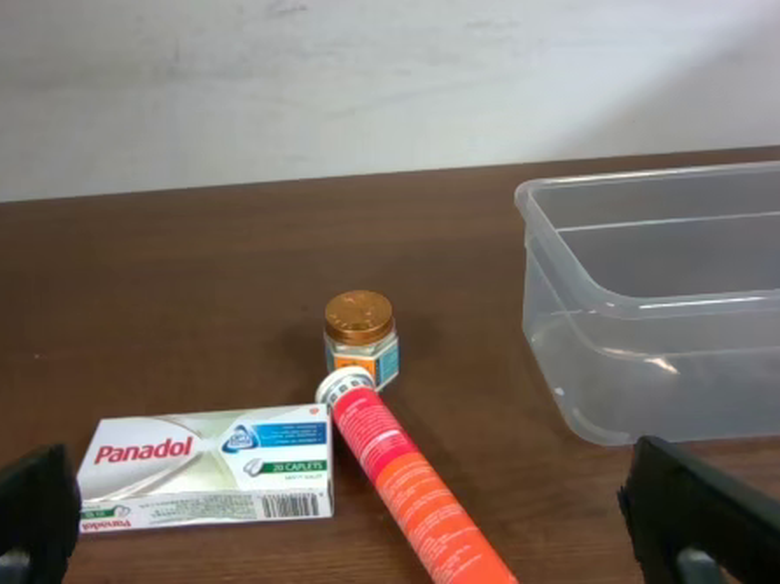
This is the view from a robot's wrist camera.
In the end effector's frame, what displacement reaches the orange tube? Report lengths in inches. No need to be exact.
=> 1in to the right, 5in down and 4in forward.
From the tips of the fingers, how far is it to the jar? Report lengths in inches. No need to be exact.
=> 9in.
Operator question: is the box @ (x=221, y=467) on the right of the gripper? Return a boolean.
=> False
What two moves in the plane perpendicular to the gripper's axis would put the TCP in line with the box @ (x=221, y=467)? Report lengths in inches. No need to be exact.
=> 2in to the left and 5in down.
